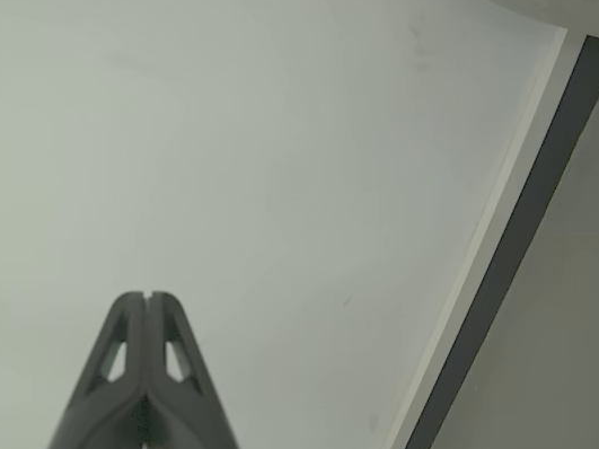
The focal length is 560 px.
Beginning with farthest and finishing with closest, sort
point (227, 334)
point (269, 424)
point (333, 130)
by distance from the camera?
point (269, 424), point (227, 334), point (333, 130)

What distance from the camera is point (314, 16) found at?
1.756 feet

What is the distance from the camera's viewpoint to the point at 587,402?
630 mm

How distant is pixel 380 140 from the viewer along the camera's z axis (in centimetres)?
61.0

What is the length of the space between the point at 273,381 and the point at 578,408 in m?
0.33

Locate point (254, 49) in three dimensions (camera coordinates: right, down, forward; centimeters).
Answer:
(-4.5, -16.3, 52.9)

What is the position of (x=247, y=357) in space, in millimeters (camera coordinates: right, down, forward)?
(-66, 165, 681)

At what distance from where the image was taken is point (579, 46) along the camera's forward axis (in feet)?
2.04

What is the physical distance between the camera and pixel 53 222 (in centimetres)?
53.3

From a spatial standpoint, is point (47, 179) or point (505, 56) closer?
point (47, 179)

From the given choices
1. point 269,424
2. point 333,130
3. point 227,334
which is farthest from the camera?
point 269,424

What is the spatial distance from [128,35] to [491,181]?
42.1 centimetres

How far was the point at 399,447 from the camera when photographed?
32.09 inches

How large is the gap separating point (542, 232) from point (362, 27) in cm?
32.9

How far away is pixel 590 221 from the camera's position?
657 mm

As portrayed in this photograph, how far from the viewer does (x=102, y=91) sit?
0.50m

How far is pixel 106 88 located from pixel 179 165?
4.12 inches

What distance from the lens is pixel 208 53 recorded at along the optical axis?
1.695 feet

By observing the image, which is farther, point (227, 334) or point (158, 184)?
point (227, 334)

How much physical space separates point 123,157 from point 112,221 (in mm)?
72

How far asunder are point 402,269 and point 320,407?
222mm

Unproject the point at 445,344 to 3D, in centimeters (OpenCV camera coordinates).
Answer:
(17.7, 15.3, 74.9)
